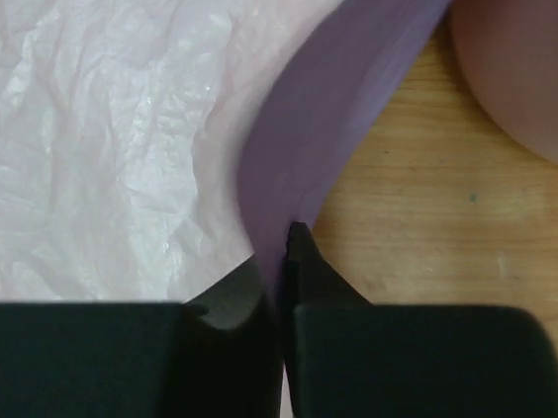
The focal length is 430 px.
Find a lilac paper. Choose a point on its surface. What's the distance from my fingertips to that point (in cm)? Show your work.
Where the fingertips would meet: pixel (292, 234), depth ~ 14.9 cm
Lilac paper: pixel (349, 64), depth ~ 16.3 cm
Ahead = object depth - fingertip depth = 16.3 - 14.9 = 1.4 cm
Right of the fingertips ~ 2.1 cm
Down from the fingertips ~ -6.3 cm
Distance = sqrt(ahead**2 + right**2 + down**2) = sqrt(1.4**2 + 2.1**2 + (-6.3)**2) = 6.8 cm
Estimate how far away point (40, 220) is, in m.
0.174
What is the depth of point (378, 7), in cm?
16.0
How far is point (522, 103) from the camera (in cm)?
13.8
